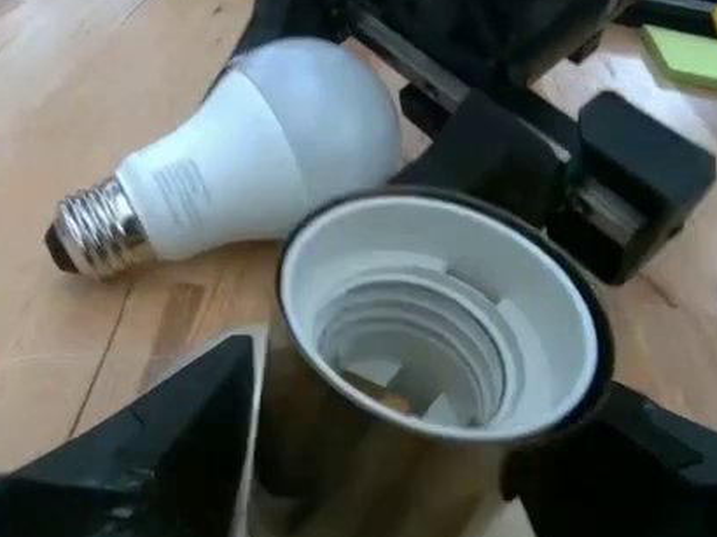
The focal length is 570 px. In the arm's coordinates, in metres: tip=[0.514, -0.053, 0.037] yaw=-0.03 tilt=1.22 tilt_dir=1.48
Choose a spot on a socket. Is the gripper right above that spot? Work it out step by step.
Socket: at (431, 341)
Where the gripper would land: (373, 366)
Offset right in the image ≈ 0.005 m
Offset up in the image ≈ -0.008 m (as if seen from straight overhead; perspective puts the point's pixel above the landing spot)
Image right, in the arm's axes = (cos(yaw), sin(yaw)) = (cos(-0.03), sin(-0.03)) = (1.000, -0.030)
Image up, in the arm's axes = (-sin(yaw), cos(yaw)) = (0.030, 1.000)
Move = offset right · image right + offset up · image up = 0.005 · (1.000, -0.030) + (-0.008) · (0.030, 1.000) = (0.005, -0.008) m
Target = tip + move = (0.514, -0.053) + (0.005, -0.008) = (0.519, -0.061) m
Distance to move = √(0.005² + (-0.008)²) = 0.009 m
Lined up (within 0.02 m)? 0.009 < 0.02, so yes
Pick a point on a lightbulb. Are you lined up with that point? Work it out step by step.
Lightbulb: at (256, 140)
Where the gripper would land: (373, 366)
Offset right in the image ≈ -0.030 m
Offset up in the image ≈ 0.070 m
Image right, in the arm's axes = (cos(yaw), sin(yaw)) = (cos(-0.03), sin(-0.03)) = (1.000, -0.030)
Image up, in the arm's axes = (-sin(yaw), cos(yaw)) = (0.030, 1.000)
Move = offset right · image right + offset up · image up = -0.030 · (1.000, -0.030) + 0.070 · (0.030, 1.000) = (-0.028, 0.071) m
Target = tip + move = (0.514, -0.053) + (-0.028, 0.071) = (0.486, 0.018) m
Distance to move = √((-0.028)² + 0.071²) = 0.076 m
Lined up (within 0.02 m)? 0.076 ≥ 0.02, so no
